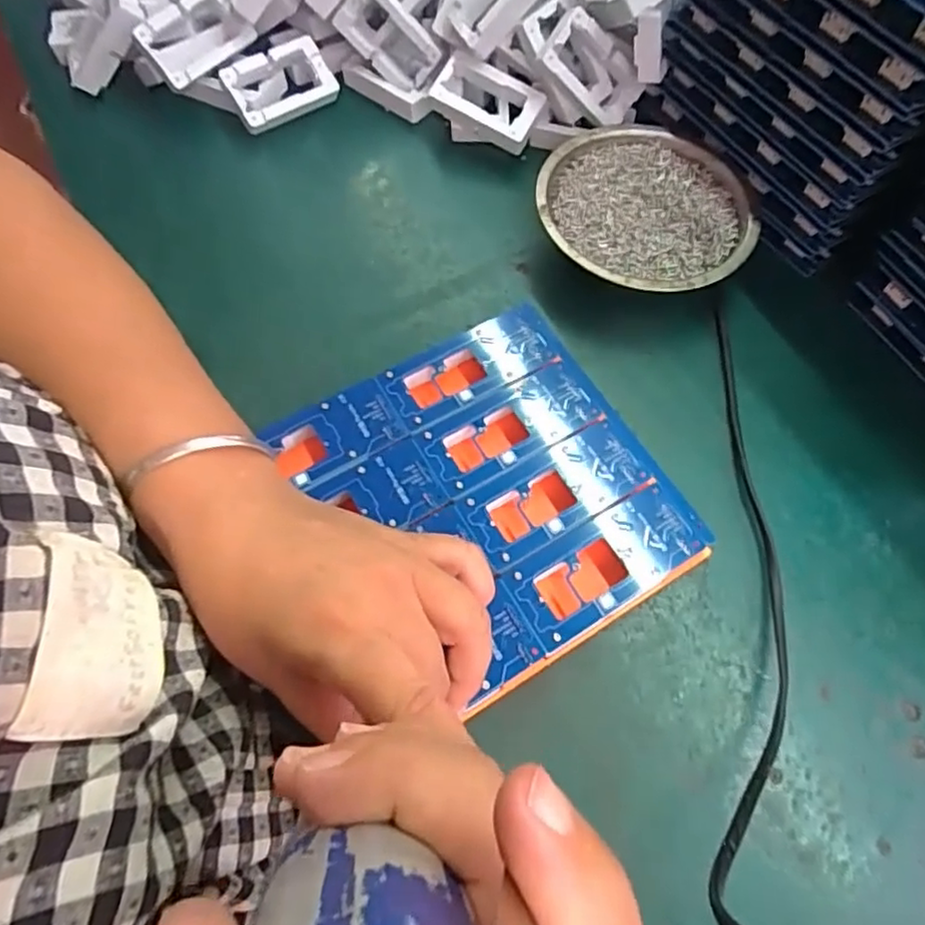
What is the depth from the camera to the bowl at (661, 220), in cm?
39.1
